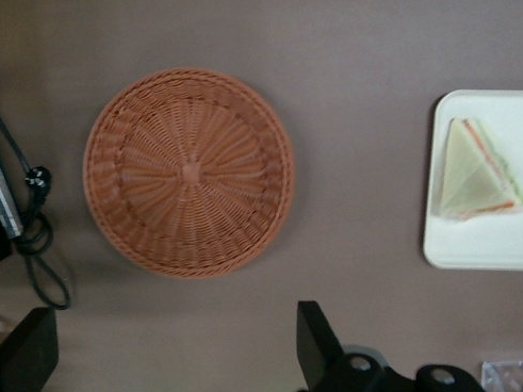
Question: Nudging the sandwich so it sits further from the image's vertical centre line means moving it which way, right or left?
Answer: right

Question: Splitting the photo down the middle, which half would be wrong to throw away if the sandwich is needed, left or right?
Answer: right

